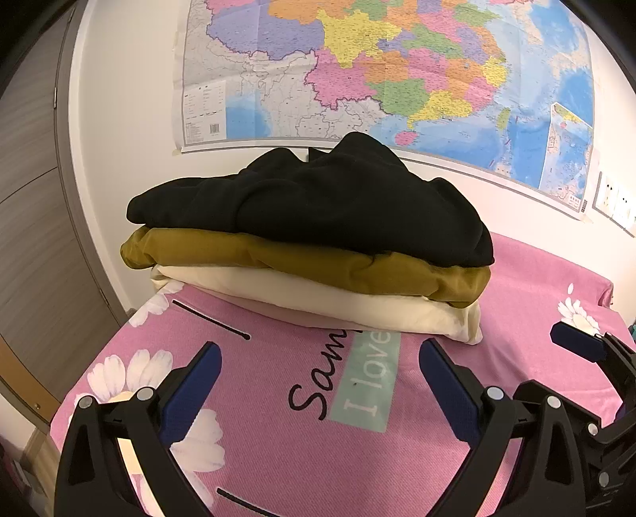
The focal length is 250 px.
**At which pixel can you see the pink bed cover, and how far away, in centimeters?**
(278, 457), 14.1 centimetres

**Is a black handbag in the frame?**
nope

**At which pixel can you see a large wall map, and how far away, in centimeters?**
(397, 72), 28.8 centimetres

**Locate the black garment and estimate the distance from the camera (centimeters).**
(318, 206), 20.3 centimetres

